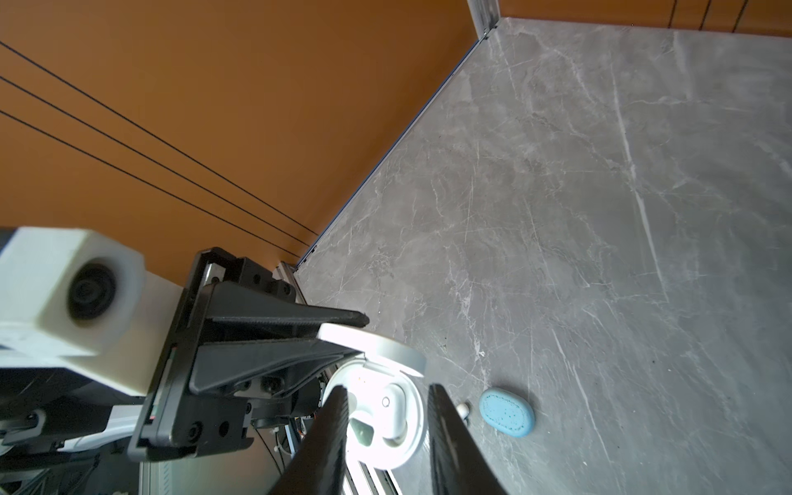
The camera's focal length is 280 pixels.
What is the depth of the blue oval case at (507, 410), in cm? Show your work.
Actual size ≈ 4.2 cm
Opposite edges: (498, 430), (515, 394)
Size in pixels = √((515 - 498)² + (430 - 394)²) = 40 px
Distance = focal length × actual size / size in pixels = 280 × 4.2 / 40 = 29.4 cm
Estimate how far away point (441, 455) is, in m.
0.070
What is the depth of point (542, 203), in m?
0.407
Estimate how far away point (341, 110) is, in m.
0.574
